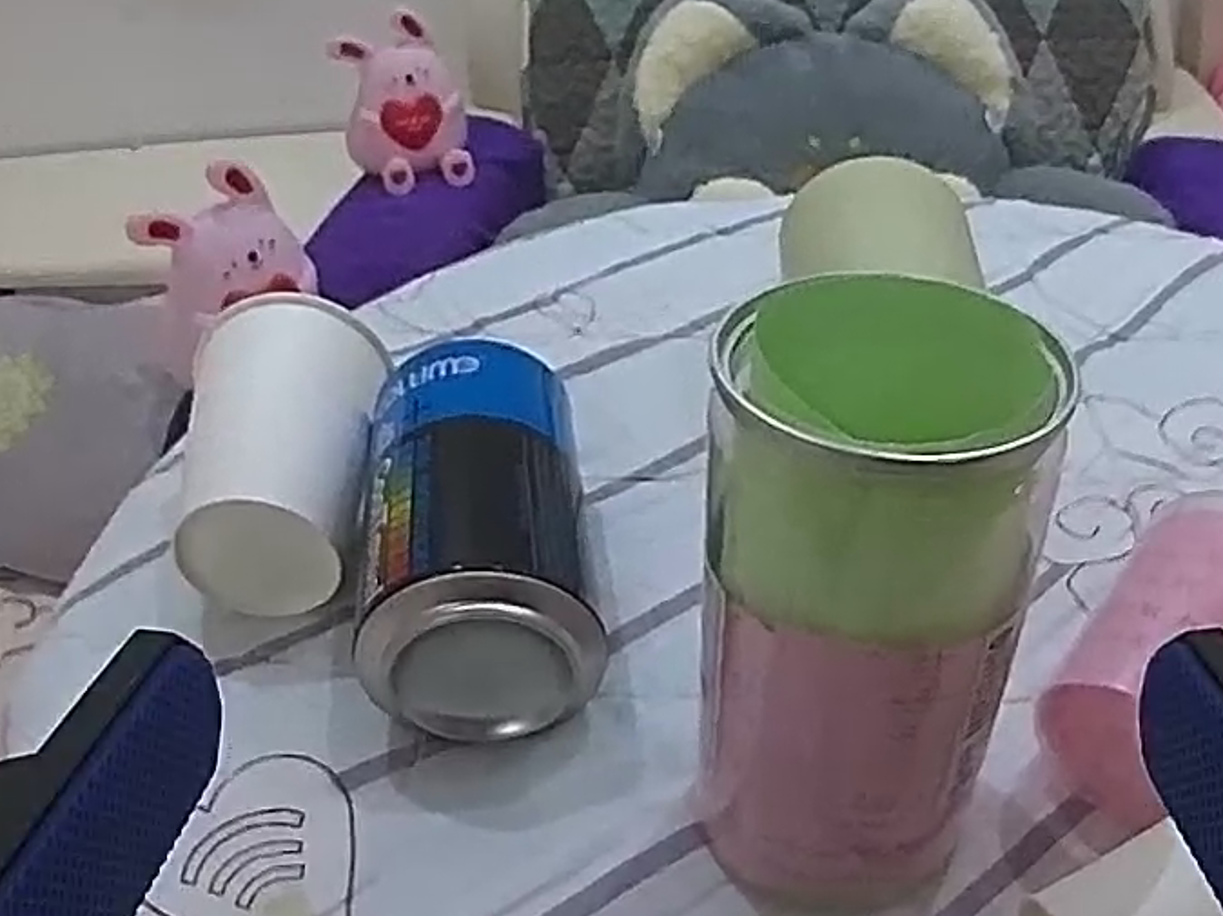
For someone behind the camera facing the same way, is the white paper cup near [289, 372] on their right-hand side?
No.
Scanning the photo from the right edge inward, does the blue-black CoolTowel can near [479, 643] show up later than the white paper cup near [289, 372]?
No.
